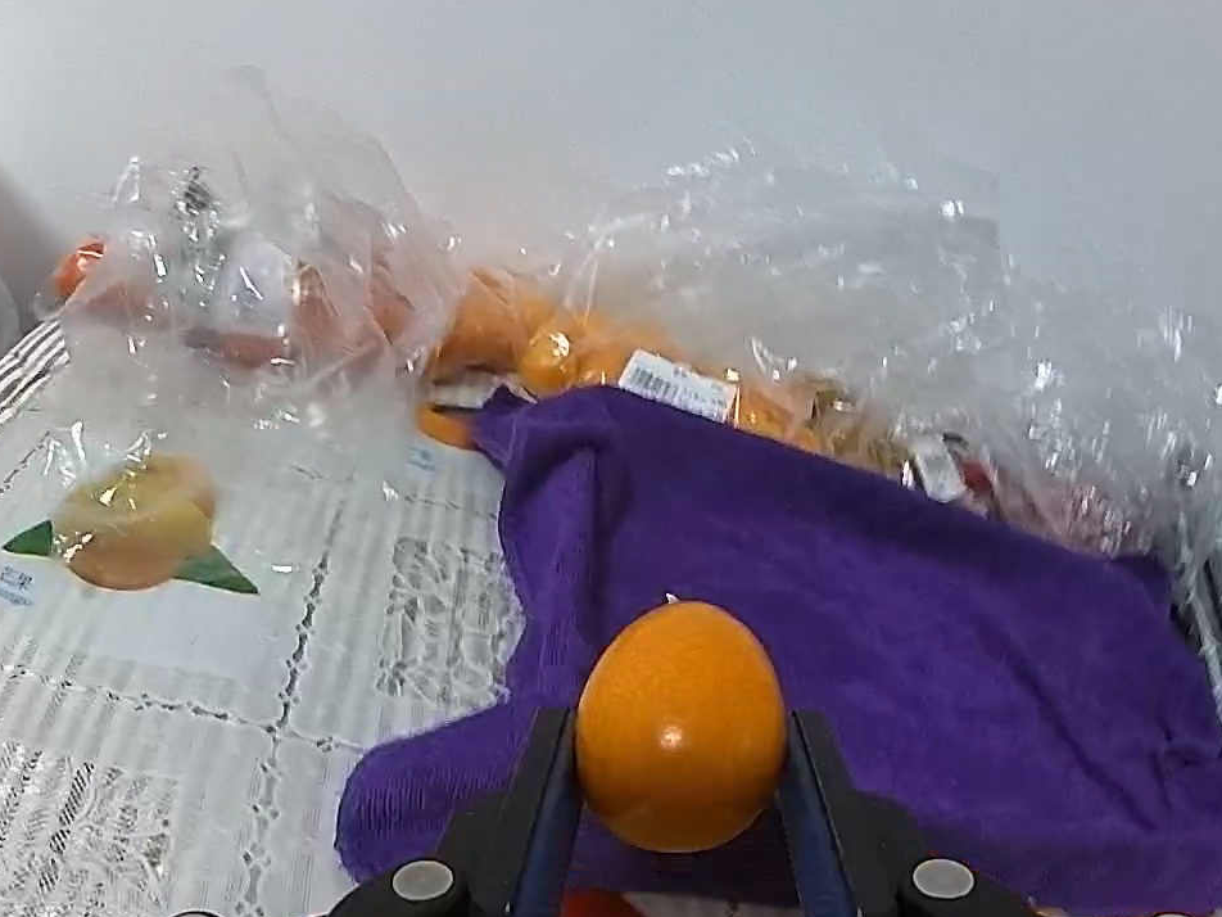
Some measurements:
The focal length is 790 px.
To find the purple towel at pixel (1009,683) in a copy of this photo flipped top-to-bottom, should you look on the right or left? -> Right
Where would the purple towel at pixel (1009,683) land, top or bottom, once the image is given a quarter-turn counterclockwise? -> Top
